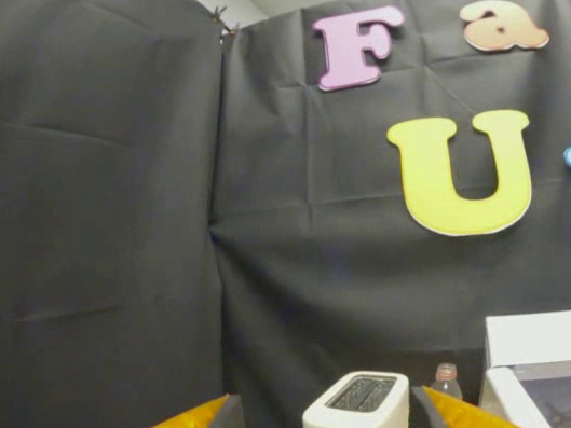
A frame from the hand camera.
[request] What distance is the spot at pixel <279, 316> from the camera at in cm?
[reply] 85.1
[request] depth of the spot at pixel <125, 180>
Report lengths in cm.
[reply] 71.5
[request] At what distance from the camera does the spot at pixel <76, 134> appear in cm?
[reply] 62.6
